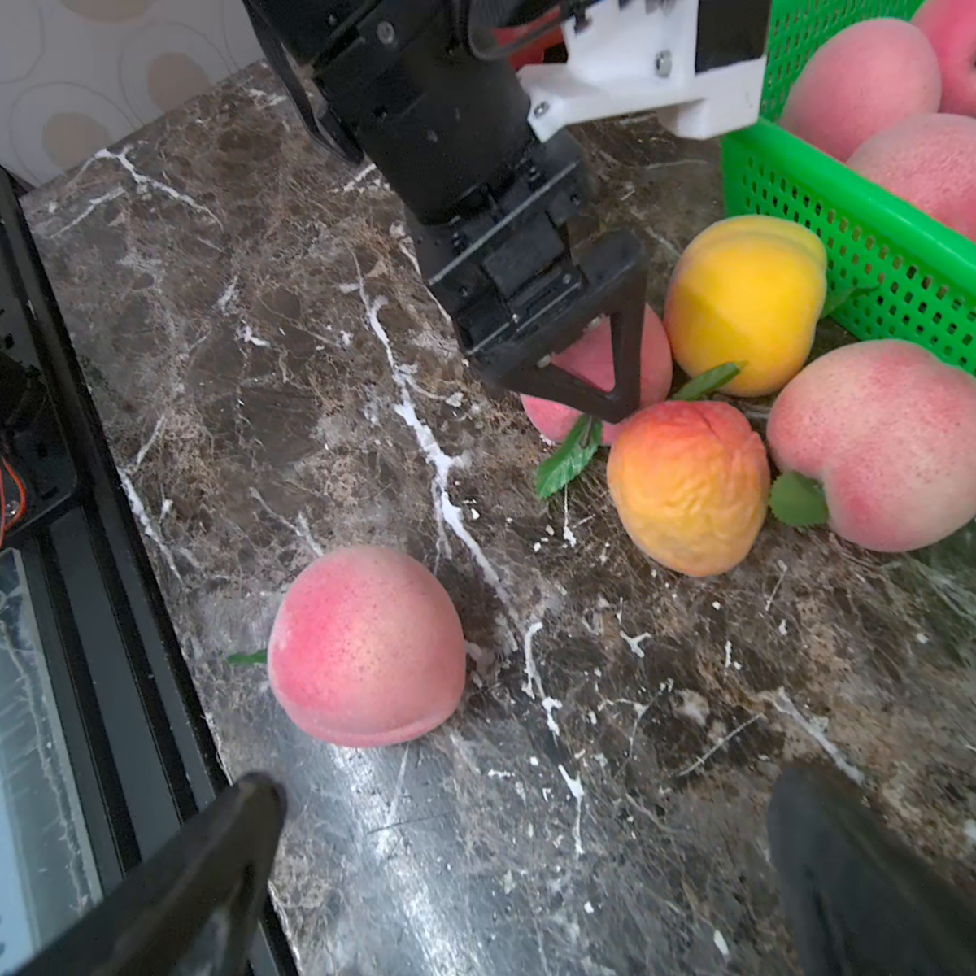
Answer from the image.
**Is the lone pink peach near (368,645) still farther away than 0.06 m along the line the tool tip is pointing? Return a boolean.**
True

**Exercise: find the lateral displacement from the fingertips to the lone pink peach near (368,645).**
Something like 60 mm to the left.

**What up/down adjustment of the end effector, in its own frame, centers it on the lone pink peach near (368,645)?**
Move 51 mm down.

